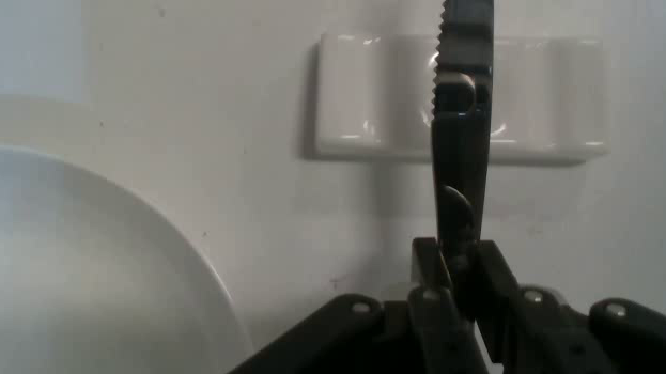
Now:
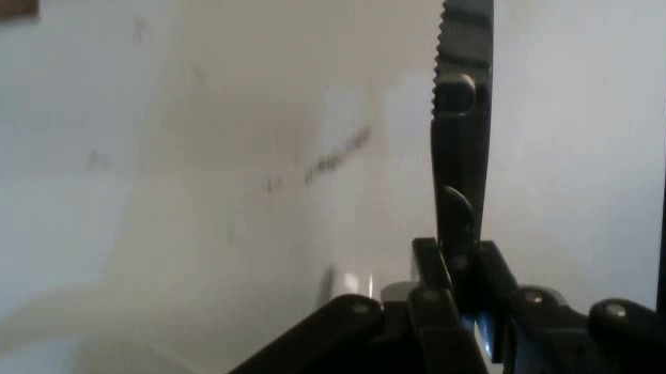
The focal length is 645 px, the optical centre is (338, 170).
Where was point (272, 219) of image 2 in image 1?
out of view
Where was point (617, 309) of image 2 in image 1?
on the gripper
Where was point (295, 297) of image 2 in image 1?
[263, 85]
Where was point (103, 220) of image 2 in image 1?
out of view
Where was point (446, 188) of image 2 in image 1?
moved
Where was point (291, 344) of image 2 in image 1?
on the gripper
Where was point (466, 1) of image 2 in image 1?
moved
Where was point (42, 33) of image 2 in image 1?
out of view
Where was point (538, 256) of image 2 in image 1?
out of view
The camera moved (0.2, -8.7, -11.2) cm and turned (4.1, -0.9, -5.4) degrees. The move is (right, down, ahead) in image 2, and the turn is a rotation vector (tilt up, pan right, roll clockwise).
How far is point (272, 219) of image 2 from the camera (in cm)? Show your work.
Match in image 1: out of view, so can't triangulate
Depth ≈ 36.2 cm
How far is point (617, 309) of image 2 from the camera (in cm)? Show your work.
Match in image 1: it moves with the camera, so can't triangulate
Depth ≈ 13.6 cm
